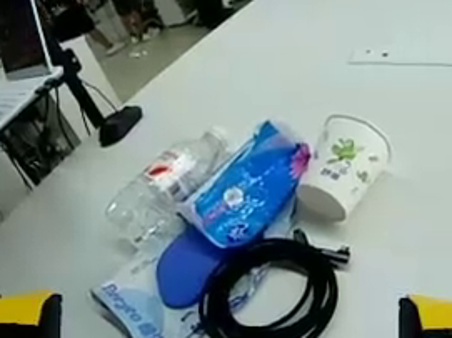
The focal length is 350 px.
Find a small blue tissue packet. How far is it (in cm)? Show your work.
Position in the image: (236, 205)
Edge pixels: (205, 236), (299, 140)
Span in the image = √((299 − 205)² + (236 − 140)²) = 134 px
True span ≈ 13.2 cm
Depth = focal length × true span / span in the image = 350 × 13.2 / 134 = 34.5 cm
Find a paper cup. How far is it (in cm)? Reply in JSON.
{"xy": [351, 154], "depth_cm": 29.5}
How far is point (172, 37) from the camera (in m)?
3.810
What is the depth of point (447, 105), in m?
0.371
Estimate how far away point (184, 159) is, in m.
0.396
